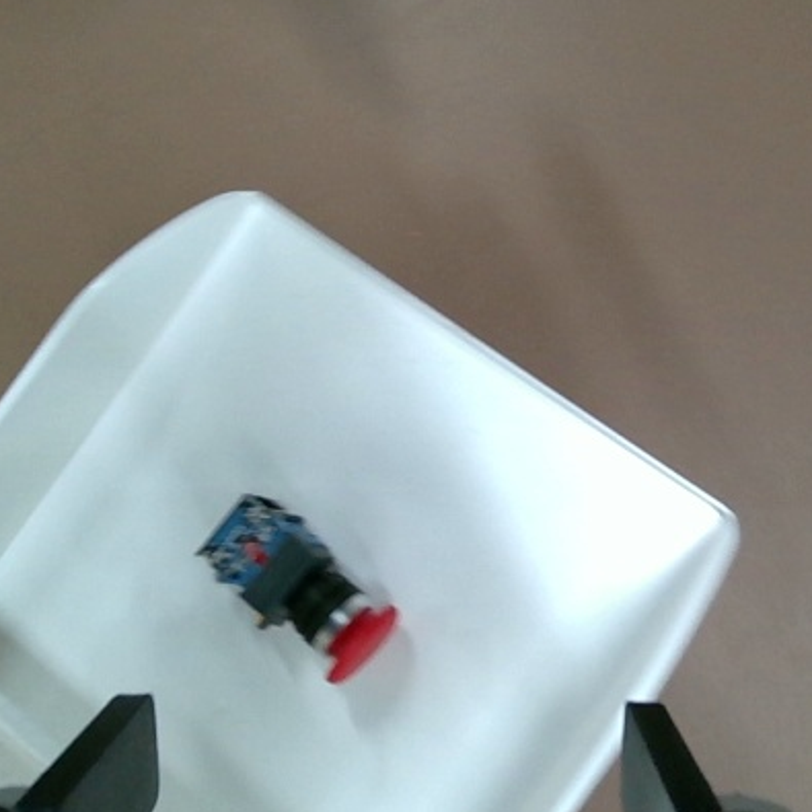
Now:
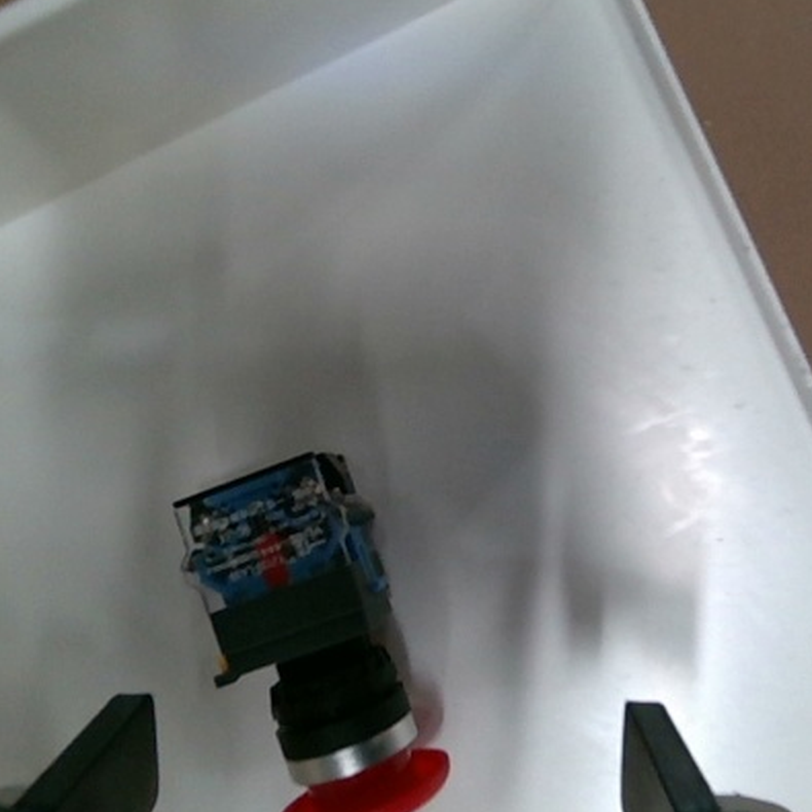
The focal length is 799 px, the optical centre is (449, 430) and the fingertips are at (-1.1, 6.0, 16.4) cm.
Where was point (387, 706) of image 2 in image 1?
[344, 588]
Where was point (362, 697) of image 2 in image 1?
[331, 588]
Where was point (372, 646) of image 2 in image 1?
[328, 573]
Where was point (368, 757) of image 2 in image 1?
[347, 613]
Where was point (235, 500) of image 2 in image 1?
[225, 536]
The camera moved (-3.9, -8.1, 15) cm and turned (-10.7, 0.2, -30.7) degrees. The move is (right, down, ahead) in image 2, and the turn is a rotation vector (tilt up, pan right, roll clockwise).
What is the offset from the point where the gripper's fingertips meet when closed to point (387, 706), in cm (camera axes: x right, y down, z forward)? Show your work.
Match in image 1: (344, 588)
Lens distortion: small
With the camera's turn undone = (344, 588) rotated by (10.7, -0.2, 30.7) degrees = (316, 369)
Shift in y = 369 - 706 = -337 px
Pixels from centre = 369 - 430 = -61 px
Depth = (focal length * move down - pixels from centre * move ahead) / shift = (799 * (-8.1) - (-61) * 15) / (-337) = (-6471.9 - (-915)) / (-337) = -5556.9 / (-337) = 16.5 cm
Right of the camera = (x - centre x) * depth / focal length = (387 - 449) * 16.5 / 799 = -1.3 cm
Down from the camera = (y - centre y) * depth / focal length = (706 - 430) * 16.5 / 799 = 5.7 cm
Offset = (right, down, depth) - fingertips = (-1.3, 5.7, 16.5) - (-1.1, 6.0, 16.4) = (-0.2, -0.3, 0.1) cm
Between the fingers? yes
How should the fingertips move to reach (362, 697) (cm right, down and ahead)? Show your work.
Match in image 1: (331, 588)
Lens distortion: small
With the camera's turn undone = (331, 588) rotated by (10.7, -0.2, 30.7) degrees = (305, 362)
Shift in y = 362 - 697 = -335 px
Pixels from centre = 362 - 430 = -68 px
Depth = (focal length * move down - pixels from centre * move ahead) / shift = (799 * (-8.1) - (-68) * 15) / (-335) = (-6471.9 - (-1020)) / (-335) = -5451.9 / (-335) = 16.3 cm
Right of the camera = (x - centre x) * depth / focal length = (362 - 449) * 16.3 / 799 = -1.8 cm
Down from the camera = (y - centre y) * depth / focal length = (697 - 430) * 16.3 / 799 = 5.4 cm
Offset = (right, down, depth) - fingertips = (-1.8, 5.4, 16.3) - (-1.1, 6.0, 16.4) = (-0.7, -0.6, -0.1) cm
Between the fingers? yes
